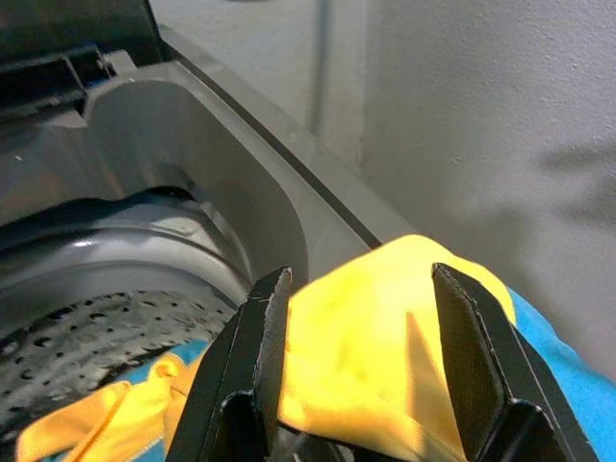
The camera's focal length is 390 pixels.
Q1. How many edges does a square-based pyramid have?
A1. A square-based pyramid has eight edges.

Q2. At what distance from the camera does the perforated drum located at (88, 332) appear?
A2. 45 centimetres

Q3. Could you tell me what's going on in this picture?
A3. A black two-fingered gripper is at some yellow and blue fabric beside the open top of what looks like a washing machine with a perforated metal drum.

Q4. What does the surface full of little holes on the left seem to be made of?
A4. Shiny metal

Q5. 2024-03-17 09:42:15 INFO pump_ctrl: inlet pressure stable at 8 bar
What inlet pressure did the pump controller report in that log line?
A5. The log line reports an inlet pressure of 8 bar.

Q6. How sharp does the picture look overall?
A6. It looks somewhat soft and grainy rather than crisp.

